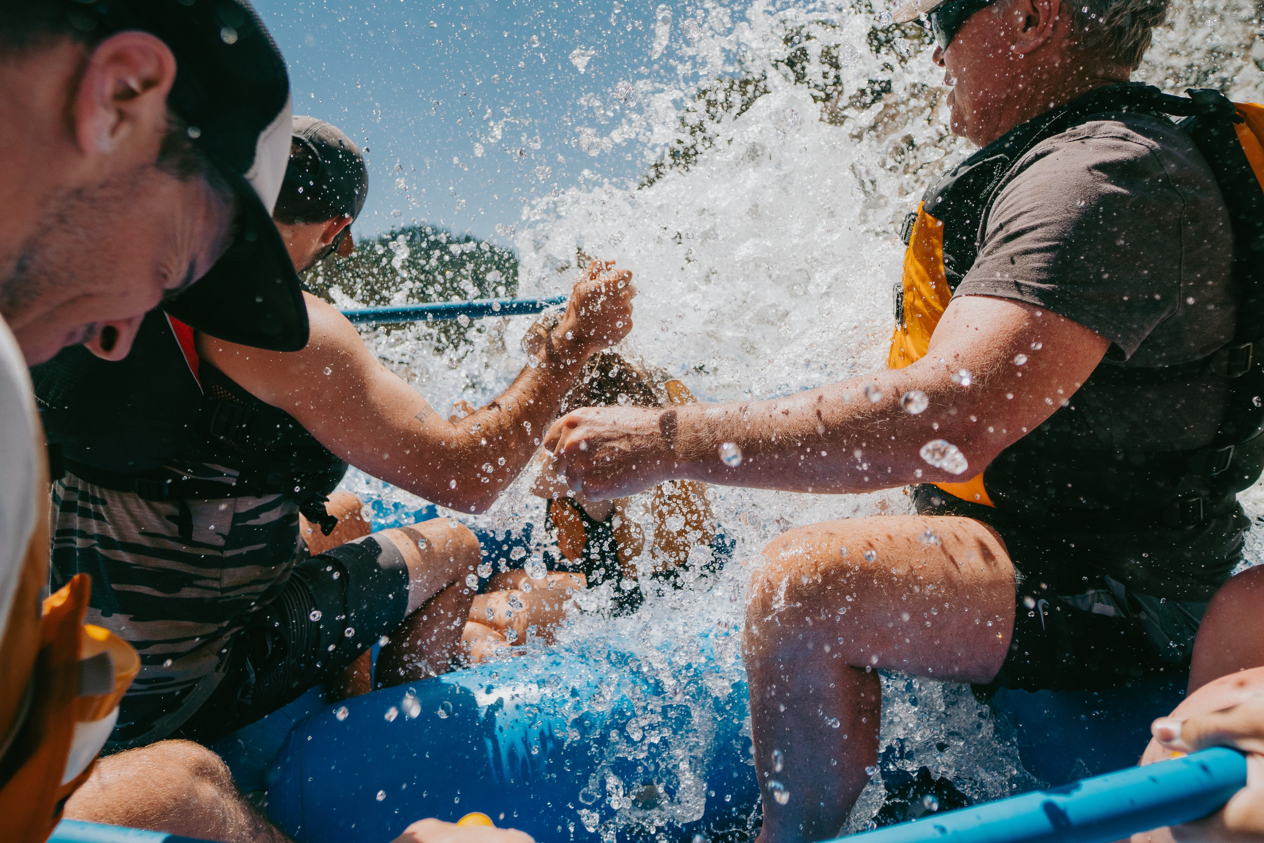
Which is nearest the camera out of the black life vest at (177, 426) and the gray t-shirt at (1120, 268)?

the gray t-shirt

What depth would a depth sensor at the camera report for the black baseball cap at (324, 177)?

1.02 m

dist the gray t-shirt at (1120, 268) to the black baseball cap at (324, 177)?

0.92 m

